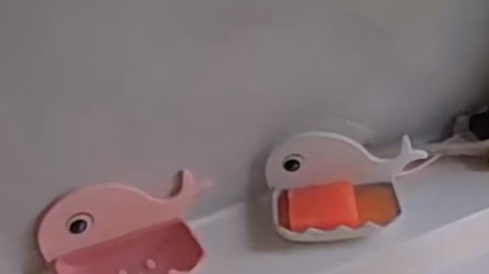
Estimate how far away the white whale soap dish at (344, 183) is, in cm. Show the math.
Opposite edges: (266, 158), (435, 158)
Actual size ≈ 16.4 cm
Apparent size = 435 − 266 = 169 px
Focal length ≈ 810 px
Depth = focal length × actual size / apparent size = 810 × 16.4 / 169 = 78.6 cm
